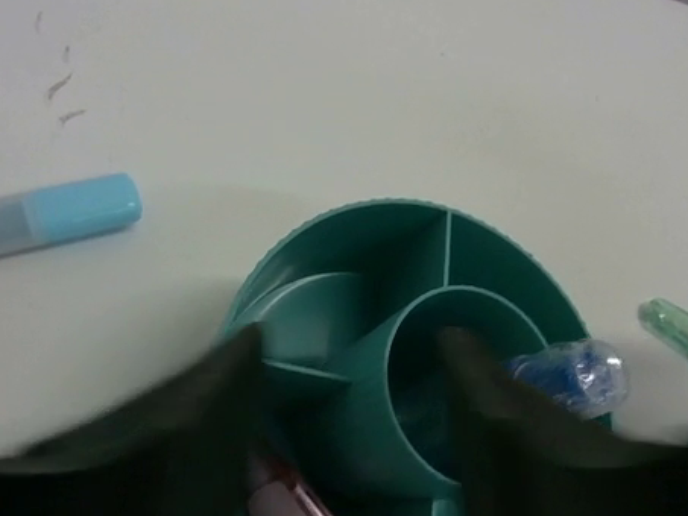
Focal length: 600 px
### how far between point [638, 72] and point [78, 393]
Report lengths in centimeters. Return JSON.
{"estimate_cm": 46.9}

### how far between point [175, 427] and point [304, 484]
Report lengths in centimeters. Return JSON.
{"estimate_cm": 13.8}

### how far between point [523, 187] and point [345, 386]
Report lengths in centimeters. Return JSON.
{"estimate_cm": 23.5}

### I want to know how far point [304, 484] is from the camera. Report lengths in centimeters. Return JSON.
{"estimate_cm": 21.0}

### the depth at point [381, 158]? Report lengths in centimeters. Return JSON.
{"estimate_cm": 34.7}

